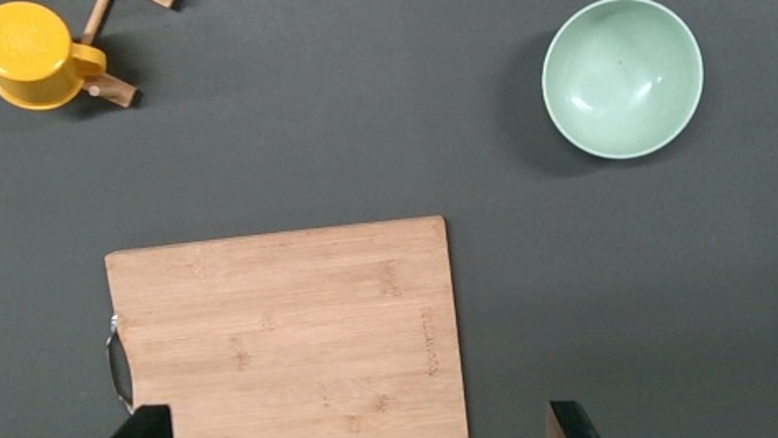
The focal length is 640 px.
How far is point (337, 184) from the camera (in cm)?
61.0
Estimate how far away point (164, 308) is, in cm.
62.5
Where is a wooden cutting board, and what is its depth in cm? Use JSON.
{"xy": [301, 351], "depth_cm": 62.3}
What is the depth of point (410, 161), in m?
0.605
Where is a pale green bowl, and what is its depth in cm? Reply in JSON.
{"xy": [623, 61], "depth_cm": 57.4}
